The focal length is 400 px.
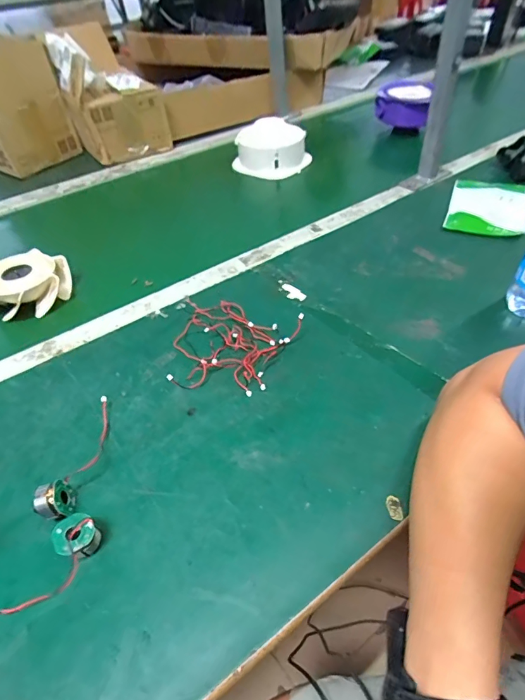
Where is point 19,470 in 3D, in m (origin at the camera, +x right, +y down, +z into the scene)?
(-0.228, 0.123, 0.385)

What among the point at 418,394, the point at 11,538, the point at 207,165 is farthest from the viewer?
the point at 207,165

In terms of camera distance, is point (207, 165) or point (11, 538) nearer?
point (11, 538)

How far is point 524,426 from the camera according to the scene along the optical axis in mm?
255

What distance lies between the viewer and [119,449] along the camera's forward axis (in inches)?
15.38

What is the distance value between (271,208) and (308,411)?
609mm

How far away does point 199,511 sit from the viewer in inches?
12.98

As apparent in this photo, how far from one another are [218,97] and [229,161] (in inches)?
10.24

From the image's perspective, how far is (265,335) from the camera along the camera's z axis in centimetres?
48.9

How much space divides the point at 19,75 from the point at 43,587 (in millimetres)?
902

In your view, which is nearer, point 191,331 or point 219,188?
point 191,331

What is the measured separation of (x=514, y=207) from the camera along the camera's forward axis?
68.8cm

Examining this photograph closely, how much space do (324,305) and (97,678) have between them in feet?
1.453

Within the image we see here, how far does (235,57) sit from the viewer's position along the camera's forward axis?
3.492ft

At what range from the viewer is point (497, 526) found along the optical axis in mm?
229

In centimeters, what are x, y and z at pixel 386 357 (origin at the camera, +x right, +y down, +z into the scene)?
(14.4, 1.8, 45.2)

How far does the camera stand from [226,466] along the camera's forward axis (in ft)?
1.185

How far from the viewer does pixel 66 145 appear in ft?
3.134

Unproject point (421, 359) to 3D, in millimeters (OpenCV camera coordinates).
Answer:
(184, 20, 447)

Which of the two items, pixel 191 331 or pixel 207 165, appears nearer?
pixel 191 331

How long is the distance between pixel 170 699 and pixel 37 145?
988 millimetres

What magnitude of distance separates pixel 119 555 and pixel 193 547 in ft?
0.197

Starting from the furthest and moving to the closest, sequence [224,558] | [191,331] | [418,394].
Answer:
[191,331] → [418,394] → [224,558]
